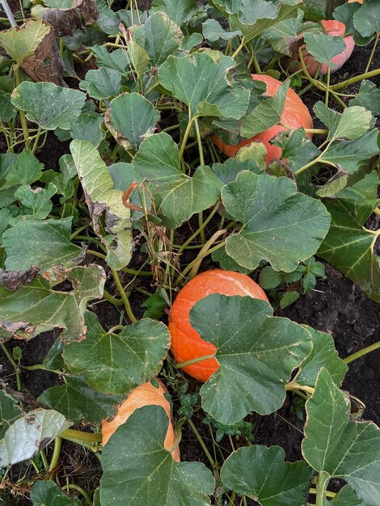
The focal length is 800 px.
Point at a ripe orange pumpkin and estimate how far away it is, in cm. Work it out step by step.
Location: (182, 317)
Edge pixels: (183, 369), (227, 271)
Span in the image = √((227 - 183)² + (369 - 271)²) = 107 px
Physical span ≈ 26.8 cm
Depth = focal length × physical span / span in the image = 800 × 26.8 / 107 = 200.4 cm
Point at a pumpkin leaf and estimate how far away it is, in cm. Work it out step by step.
Location: (104, 203)
Edge pixels: (82, 141), (127, 264)
Span in the image = √((127 - 82)² + (264 - 141)²) = 131 px
Physical span ≈ 30.1 cm
Depth = focal length × physical span / span in the image = 800 × 30.1 / 131 = 183.8 cm
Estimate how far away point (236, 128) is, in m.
2.102
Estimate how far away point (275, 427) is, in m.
2.066
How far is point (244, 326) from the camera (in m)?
1.745
